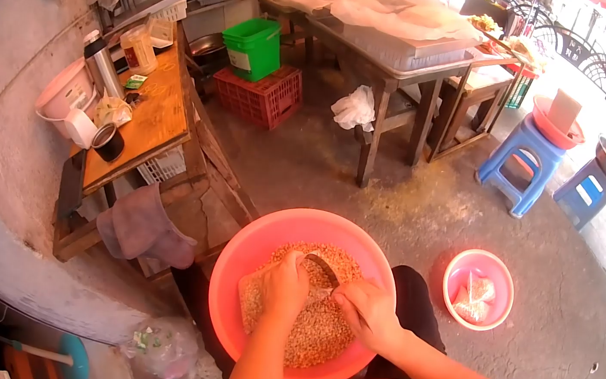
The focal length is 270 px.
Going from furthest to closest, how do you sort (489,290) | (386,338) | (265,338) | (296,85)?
(296,85), (489,290), (265,338), (386,338)

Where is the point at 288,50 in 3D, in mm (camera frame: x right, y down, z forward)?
(-154, -1147, 1989)

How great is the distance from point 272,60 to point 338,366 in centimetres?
128.5

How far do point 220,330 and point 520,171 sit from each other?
1.647 meters

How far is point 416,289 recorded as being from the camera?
0.503 metres

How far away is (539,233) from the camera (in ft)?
3.031

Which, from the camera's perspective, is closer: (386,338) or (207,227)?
(386,338)

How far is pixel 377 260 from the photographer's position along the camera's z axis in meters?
0.449

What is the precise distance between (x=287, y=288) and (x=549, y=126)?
1148 mm

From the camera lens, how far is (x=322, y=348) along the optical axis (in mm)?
431

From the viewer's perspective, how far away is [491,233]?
3.139 ft

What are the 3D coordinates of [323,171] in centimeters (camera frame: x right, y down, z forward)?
(9.1, -7.9, 119.5)

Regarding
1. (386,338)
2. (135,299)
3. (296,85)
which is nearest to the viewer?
(386,338)

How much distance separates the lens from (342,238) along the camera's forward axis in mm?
510

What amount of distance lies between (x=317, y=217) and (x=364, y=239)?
10.2cm

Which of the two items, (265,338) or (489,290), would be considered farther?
(489,290)

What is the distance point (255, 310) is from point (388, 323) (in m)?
0.233

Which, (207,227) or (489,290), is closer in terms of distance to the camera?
(489,290)

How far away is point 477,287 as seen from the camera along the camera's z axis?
778 millimetres

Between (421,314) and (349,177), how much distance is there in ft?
2.547

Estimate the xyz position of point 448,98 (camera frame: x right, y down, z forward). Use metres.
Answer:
(0.631, -0.411, 0.997)

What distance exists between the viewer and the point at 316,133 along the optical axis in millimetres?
1324

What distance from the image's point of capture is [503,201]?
1.034 metres
